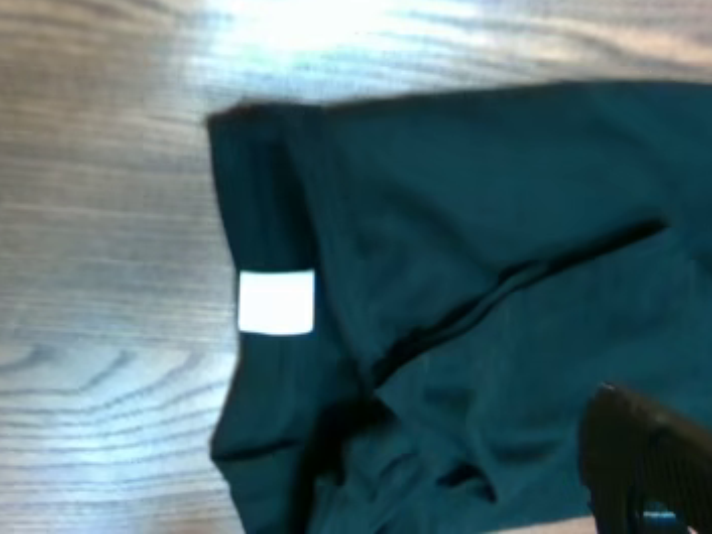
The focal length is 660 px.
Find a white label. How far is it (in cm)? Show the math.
Location: (275, 293)
Endpoints: (239, 303), (313, 303)
Apparent size = 313 - 239 = 74 px
True size ≈ 3.3 cm
Distance from the camera = focal length × true size / apparent size = 660 × 3.3 / 74 = 29.4 cm
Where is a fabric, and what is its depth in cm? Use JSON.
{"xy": [642, 234], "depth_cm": 30.0}
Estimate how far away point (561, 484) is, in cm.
32.2
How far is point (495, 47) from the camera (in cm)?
28.3
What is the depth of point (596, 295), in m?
0.301
